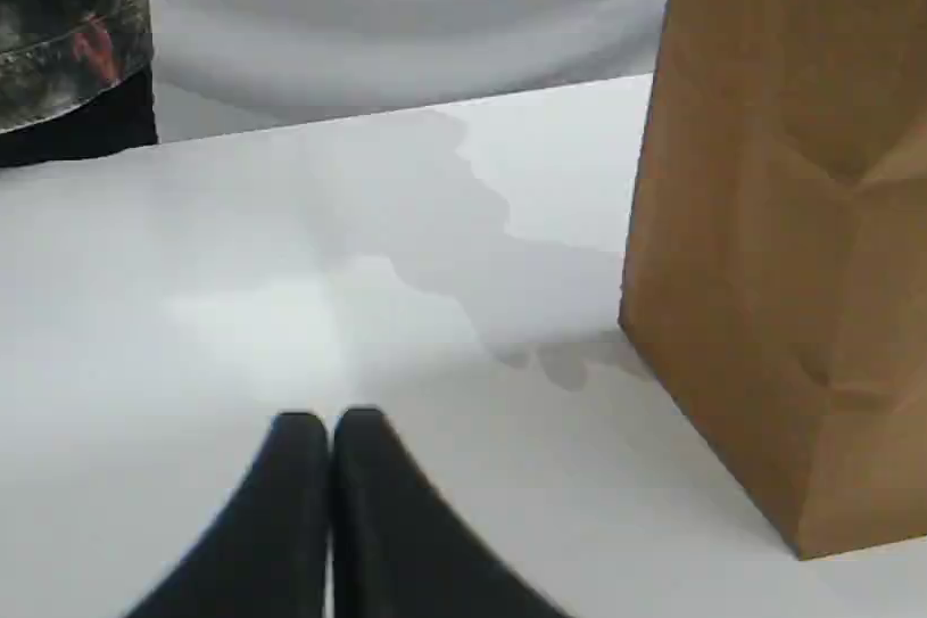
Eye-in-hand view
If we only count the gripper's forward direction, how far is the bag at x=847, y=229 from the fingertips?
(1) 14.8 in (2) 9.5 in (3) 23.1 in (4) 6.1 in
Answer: (4)
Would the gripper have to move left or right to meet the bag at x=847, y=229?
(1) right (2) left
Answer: (1)
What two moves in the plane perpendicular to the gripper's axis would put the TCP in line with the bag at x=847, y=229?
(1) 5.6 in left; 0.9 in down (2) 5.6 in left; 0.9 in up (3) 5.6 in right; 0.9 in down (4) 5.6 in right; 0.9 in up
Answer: (3)
